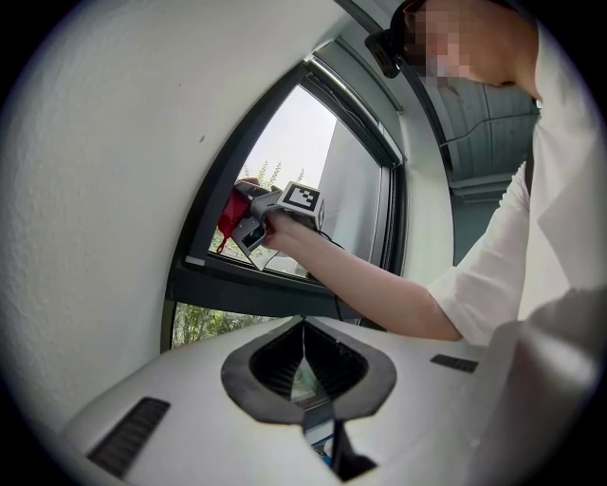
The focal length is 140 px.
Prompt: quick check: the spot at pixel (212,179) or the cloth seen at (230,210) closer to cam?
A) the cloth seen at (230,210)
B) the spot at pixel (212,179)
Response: B

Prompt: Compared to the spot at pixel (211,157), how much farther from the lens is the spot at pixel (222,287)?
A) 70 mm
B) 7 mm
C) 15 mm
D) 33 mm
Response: A

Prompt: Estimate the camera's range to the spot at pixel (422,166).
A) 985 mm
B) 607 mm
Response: B

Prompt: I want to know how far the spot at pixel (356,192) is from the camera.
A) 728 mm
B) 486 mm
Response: A

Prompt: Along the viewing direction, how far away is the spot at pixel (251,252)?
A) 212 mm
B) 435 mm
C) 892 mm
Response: A

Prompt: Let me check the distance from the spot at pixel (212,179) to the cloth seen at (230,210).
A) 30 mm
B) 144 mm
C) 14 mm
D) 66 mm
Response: D

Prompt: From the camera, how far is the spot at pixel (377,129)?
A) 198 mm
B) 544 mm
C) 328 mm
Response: B

